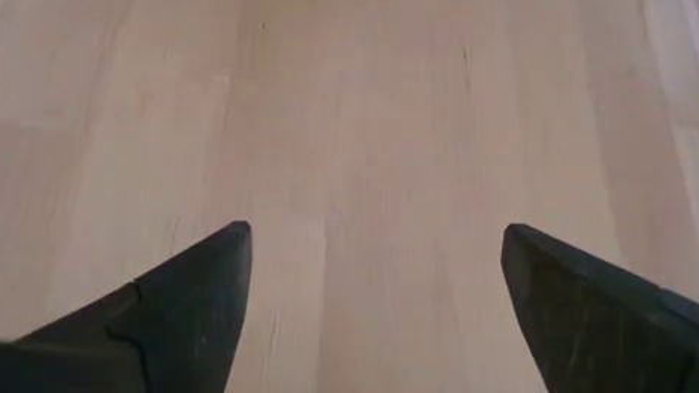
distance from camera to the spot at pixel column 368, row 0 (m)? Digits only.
0.239

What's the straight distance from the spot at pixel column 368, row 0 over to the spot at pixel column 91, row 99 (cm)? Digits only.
13.8

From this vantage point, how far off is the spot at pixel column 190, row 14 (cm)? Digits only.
20.7

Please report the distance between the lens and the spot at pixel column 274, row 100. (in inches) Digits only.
8.1

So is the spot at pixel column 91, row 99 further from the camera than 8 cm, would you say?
Yes.

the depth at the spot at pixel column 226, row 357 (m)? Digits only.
0.093

